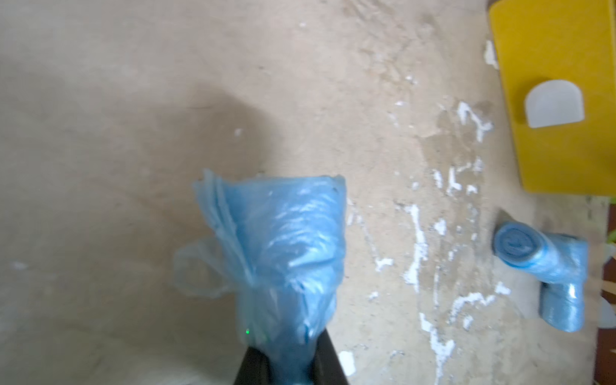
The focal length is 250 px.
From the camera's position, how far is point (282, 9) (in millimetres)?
122

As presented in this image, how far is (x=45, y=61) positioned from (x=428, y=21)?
219 millimetres

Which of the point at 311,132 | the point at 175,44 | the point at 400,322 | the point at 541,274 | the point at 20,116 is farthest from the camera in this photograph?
the point at 541,274

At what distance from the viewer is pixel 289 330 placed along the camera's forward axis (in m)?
0.071

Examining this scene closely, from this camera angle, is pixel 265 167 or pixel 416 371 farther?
pixel 416 371

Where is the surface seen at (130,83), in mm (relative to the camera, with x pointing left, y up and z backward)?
(65, 37, -88)

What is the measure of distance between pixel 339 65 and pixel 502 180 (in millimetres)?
219

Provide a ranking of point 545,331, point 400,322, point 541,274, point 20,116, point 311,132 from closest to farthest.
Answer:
point 20,116, point 311,132, point 400,322, point 541,274, point 545,331

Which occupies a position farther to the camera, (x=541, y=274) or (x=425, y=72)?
(x=541, y=274)

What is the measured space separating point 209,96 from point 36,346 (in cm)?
9.9

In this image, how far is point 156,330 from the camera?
0.094m

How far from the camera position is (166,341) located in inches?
3.76

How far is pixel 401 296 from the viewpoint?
0.179 m

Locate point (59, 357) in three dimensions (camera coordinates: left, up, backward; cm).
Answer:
(8.2, -5.1, -7.8)

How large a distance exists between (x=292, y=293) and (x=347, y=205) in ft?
0.275

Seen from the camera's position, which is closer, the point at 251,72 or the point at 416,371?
the point at 251,72

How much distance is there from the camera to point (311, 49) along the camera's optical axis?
5.21 inches

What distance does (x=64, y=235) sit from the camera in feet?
0.256

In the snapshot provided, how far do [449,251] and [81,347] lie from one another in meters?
0.230

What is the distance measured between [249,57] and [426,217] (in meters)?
0.157

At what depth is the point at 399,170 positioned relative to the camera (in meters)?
0.174

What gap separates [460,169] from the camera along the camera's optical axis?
0.219m

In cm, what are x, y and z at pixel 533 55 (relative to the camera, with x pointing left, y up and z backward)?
(-19.4, 11.1, -23.2)
